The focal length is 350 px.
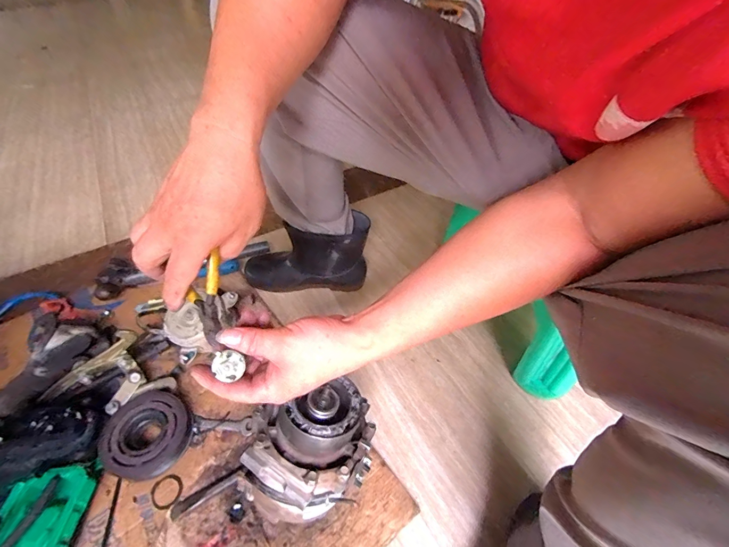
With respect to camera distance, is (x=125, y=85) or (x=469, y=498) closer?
(x=469, y=498)

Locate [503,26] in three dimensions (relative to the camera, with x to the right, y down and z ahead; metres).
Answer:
(0.105, -0.187, 0.266)

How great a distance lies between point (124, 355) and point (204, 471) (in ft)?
0.69

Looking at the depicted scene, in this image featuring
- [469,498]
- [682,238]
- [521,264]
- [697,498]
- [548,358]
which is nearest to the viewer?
[697,498]

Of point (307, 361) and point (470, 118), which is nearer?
point (307, 361)

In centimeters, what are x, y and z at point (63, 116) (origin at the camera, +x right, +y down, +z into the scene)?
(-114.1, -59.5, 132.5)

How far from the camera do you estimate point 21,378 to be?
53.8 cm

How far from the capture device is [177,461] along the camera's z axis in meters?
0.49

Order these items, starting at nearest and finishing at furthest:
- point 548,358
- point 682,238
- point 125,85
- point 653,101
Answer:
point 653,101 → point 682,238 → point 548,358 → point 125,85

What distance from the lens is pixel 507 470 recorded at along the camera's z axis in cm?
49.1

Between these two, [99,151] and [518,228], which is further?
[99,151]

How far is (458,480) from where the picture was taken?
48.8cm

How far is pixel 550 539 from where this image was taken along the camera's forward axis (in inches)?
11.72

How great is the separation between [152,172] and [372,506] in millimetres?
1078

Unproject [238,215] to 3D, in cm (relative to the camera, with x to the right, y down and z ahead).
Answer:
(-10.0, -4.6, 27.8)

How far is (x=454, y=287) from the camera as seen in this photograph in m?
0.29

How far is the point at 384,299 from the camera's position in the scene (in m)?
0.32

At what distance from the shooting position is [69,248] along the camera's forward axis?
0.81 m

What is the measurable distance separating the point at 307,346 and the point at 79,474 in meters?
0.41

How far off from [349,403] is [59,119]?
5.286 feet

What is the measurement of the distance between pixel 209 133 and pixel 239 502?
0.46 meters

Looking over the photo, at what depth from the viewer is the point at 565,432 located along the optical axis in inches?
20.65

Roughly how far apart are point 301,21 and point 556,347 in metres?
0.51
